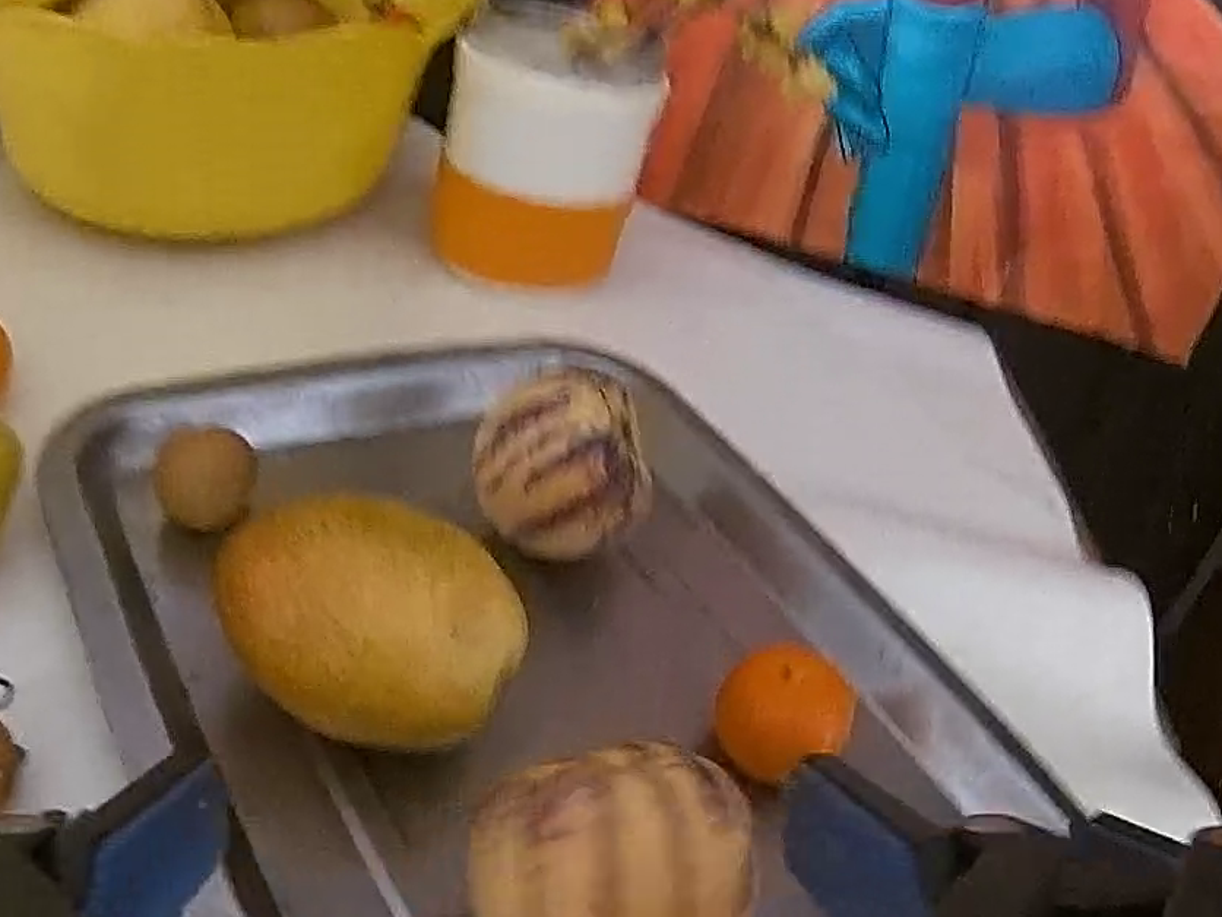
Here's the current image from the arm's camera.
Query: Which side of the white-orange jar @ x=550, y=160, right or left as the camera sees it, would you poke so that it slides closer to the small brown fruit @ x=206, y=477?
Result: Right.
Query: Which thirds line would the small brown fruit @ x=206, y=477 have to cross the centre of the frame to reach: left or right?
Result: Right.
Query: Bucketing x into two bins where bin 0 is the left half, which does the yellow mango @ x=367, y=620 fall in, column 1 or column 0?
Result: Column 0.
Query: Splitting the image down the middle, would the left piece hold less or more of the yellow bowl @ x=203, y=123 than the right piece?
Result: More.
